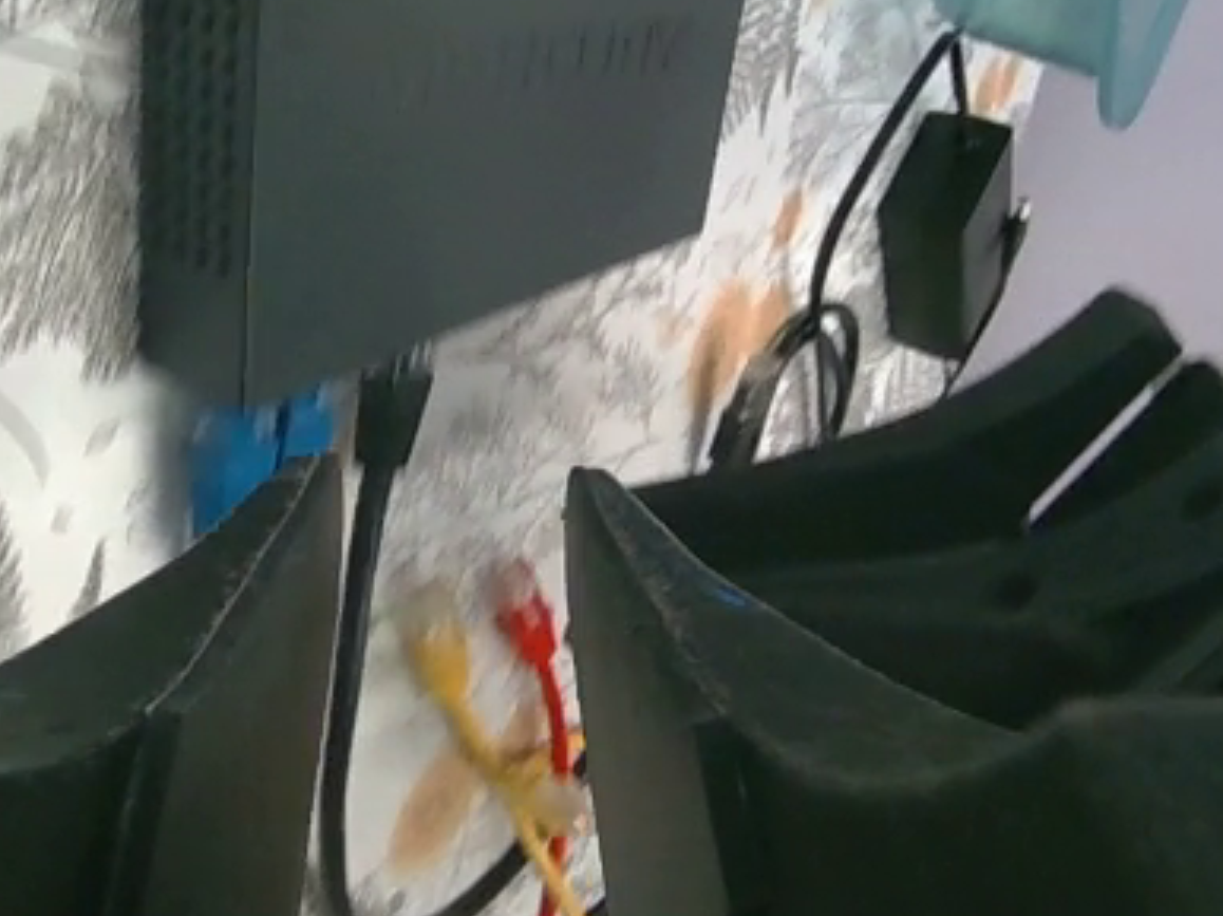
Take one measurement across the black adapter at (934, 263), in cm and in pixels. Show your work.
Physical size ~ 10.7 cm
Edge pixels: (908, 344), (983, 118)
Size in pixels = sqrt((983 - 908)**2 + (344 - 118)**2) = 238 px
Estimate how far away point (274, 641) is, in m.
0.095
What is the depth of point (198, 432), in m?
0.218
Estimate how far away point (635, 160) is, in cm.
26.8
